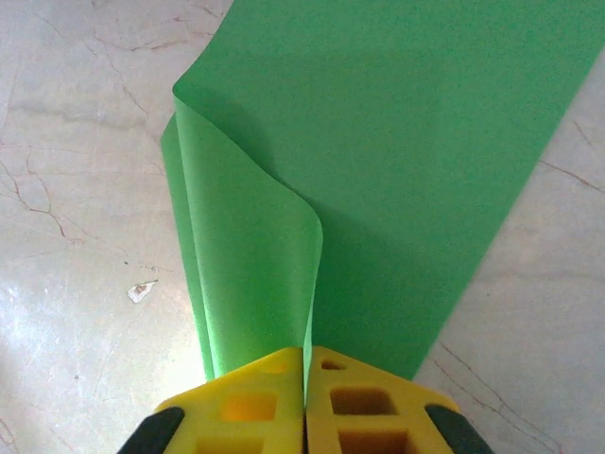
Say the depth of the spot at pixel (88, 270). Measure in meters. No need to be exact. 0.12 m
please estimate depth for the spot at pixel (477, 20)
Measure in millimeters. 92 mm
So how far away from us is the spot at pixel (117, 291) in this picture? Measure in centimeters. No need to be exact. 12 cm
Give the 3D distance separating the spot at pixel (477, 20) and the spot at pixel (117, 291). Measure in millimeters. 127 mm
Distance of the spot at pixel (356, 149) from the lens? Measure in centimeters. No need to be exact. 10 cm
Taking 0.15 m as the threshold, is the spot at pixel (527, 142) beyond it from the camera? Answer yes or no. No
